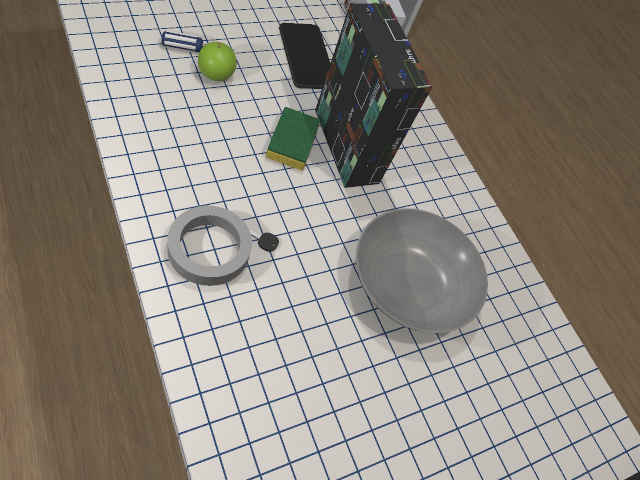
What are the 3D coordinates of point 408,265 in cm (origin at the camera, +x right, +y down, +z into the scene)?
(12.6, 3.6, 79.3)

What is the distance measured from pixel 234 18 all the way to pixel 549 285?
1235 mm

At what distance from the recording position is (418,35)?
219.6 cm

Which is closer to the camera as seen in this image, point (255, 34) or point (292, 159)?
point (292, 159)

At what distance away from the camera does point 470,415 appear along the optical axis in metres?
0.703

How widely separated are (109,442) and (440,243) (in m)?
0.850

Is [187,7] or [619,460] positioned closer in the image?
[619,460]

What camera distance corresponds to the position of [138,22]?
3.016ft

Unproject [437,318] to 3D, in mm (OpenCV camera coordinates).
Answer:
(157, 105, 749)

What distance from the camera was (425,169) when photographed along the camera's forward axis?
904 millimetres

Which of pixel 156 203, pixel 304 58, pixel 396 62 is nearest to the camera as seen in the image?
pixel 396 62

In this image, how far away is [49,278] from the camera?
4.417 feet

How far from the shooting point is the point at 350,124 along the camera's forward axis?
0.793m

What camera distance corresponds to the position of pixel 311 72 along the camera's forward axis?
0.945 meters

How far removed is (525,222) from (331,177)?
1167mm

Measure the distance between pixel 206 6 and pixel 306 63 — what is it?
0.208 meters

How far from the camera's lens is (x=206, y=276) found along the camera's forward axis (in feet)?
2.257
